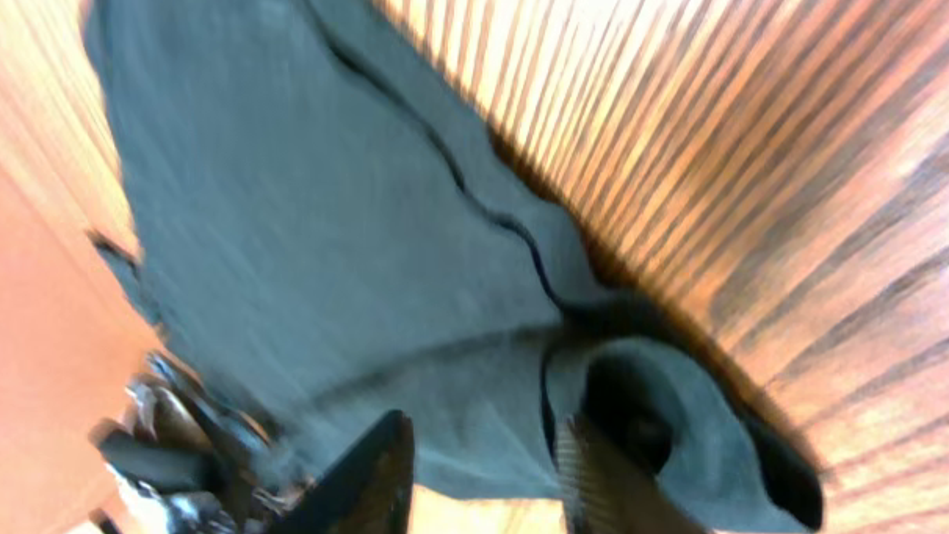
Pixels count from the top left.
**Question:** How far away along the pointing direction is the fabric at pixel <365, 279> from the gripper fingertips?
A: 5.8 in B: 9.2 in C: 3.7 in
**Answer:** C: 3.7 in

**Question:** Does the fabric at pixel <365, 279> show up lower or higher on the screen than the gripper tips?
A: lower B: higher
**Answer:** B: higher

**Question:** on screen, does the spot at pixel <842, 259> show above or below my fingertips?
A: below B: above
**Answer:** B: above

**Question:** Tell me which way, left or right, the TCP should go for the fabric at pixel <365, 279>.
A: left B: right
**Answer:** A: left

